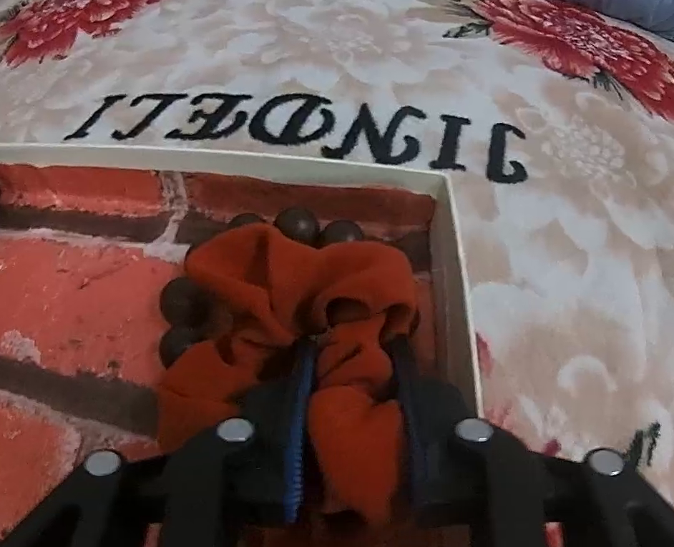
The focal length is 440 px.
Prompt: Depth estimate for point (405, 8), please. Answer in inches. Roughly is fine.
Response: About 14 inches.

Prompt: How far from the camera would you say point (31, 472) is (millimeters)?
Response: About 119 millimeters.

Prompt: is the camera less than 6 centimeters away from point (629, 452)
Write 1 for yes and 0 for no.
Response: 0

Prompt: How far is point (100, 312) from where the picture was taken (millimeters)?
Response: About 161 millimeters.

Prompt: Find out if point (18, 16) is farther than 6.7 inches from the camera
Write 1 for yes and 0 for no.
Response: 1

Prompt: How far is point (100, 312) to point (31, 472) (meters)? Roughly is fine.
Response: About 0.07 meters.

